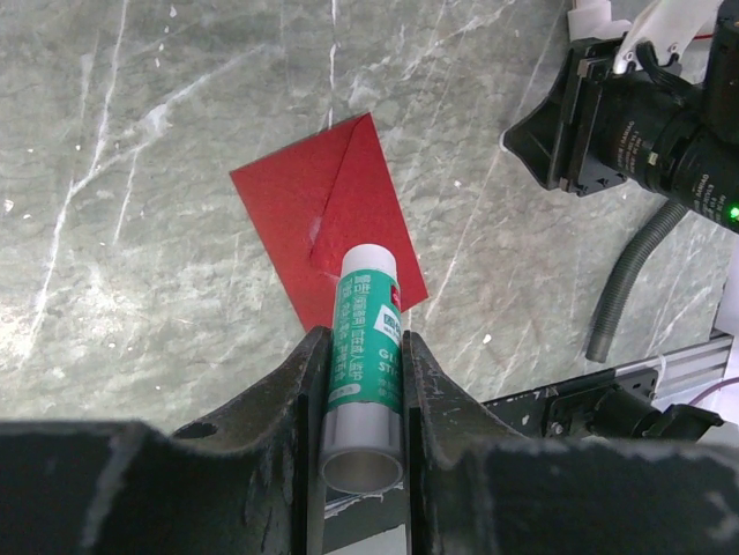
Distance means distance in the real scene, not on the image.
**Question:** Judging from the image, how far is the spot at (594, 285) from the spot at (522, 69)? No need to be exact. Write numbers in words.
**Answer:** twenty-five centimetres

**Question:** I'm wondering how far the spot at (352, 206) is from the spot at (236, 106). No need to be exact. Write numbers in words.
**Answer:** eleven centimetres

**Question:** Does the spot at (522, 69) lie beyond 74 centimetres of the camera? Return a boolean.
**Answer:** false

